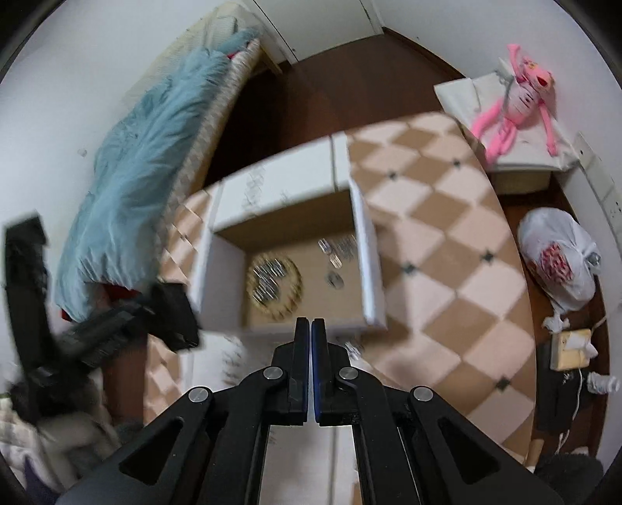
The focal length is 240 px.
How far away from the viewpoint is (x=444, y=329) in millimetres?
184

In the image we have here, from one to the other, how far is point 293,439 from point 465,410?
0.17 meters

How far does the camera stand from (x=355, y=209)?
18.6cm

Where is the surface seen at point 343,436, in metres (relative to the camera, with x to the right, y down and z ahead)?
(0.033, 0.167, 0.187)

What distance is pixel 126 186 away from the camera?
0.43 meters

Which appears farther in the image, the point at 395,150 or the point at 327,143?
the point at 327,143

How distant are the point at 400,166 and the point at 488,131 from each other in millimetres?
502

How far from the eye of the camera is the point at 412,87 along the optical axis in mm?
919

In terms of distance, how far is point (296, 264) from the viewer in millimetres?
279

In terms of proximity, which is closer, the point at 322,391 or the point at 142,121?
the point at 322,391

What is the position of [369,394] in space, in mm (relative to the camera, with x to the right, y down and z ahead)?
(20, 42, 68)

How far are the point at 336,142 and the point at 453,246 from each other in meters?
0.23

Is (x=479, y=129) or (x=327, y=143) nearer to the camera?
(x=327, y=143)

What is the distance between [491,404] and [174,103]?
1.09 metres

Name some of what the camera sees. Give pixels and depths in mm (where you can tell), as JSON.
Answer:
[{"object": "box", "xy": [369, 256], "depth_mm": 177}, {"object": "white plastic bag", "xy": [560, 260]}, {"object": "bead bracelet", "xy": [276, 284]}]

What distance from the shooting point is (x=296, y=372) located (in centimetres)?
8.3

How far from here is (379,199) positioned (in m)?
0.26

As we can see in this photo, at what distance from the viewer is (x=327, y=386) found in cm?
7.6
